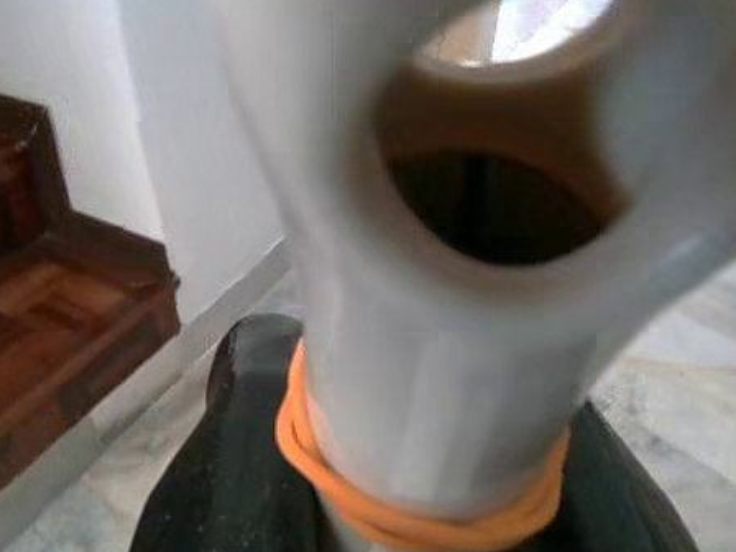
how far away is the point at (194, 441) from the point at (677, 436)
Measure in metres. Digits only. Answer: 1.104
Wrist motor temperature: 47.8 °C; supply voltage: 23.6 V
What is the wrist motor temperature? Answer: The wrist motor temperature is 47.8 °C.
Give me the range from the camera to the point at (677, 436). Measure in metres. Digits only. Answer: 1.033
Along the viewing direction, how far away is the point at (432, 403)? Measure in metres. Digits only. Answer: 0.059
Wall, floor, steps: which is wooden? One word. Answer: Steps
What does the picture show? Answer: A blurry grey tube-like object with openings and an orange band fills the foreground, with black parts behind it, brown wooden steps at the left, a white wall and a pale marbled floor.
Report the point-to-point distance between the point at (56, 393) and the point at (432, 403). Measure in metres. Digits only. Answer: 0.903
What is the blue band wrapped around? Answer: The band is orange, not blue, and it is wrapped around a grey tube-like part.
